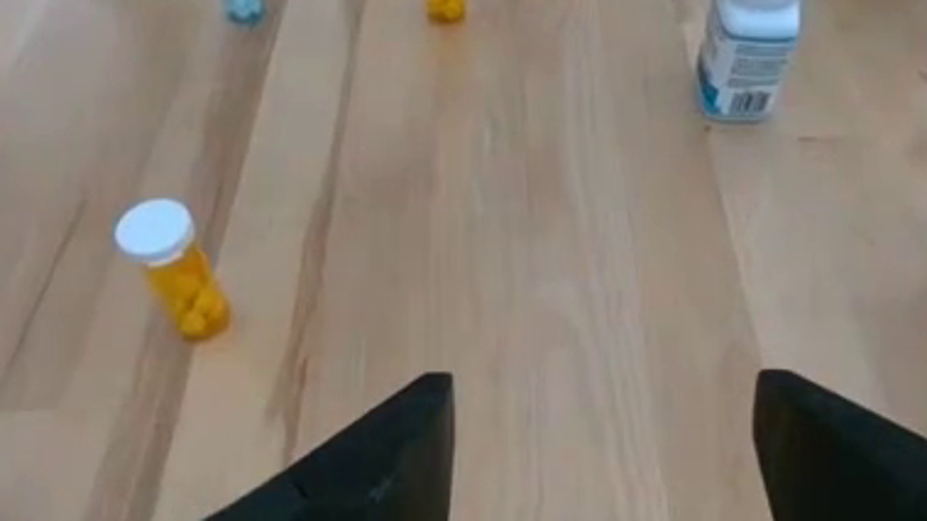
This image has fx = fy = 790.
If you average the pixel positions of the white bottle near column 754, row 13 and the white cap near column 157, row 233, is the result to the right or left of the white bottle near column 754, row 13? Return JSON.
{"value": "left"}
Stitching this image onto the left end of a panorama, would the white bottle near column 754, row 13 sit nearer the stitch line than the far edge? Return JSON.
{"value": "yes"}
